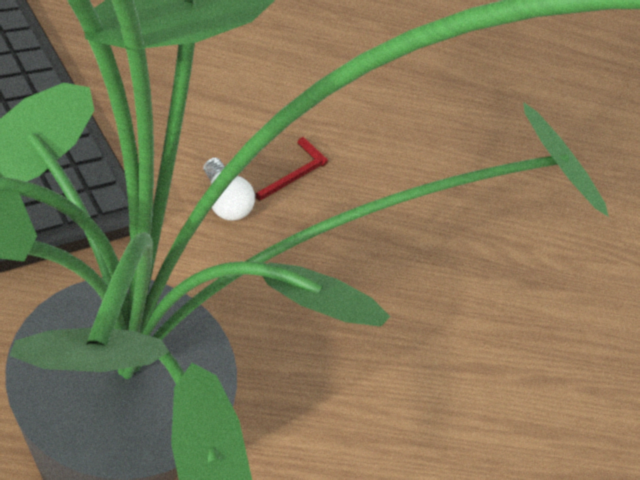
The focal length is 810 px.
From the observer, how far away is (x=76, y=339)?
16.1cm

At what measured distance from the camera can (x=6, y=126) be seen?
293 mm

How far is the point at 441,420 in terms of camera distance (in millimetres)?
443

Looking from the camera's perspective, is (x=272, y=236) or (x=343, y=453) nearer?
(x=343, y=453)

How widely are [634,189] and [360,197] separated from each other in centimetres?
23.0

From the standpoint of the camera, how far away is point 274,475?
1.301 feet

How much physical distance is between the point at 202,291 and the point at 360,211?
64mm

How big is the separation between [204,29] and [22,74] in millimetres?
348

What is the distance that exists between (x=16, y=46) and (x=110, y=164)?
104 millimetres

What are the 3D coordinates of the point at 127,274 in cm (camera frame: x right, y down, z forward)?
(-4.0, 0.7, 17.0)

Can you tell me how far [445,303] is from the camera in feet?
1.621

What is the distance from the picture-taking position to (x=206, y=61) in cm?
56.4

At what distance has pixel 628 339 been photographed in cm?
52.0

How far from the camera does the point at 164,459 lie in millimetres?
303

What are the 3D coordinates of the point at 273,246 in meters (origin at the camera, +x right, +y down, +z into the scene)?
(-0.017, 0.002, 0.290)

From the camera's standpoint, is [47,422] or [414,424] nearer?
[47,422]

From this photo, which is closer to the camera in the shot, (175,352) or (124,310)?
(124,310)
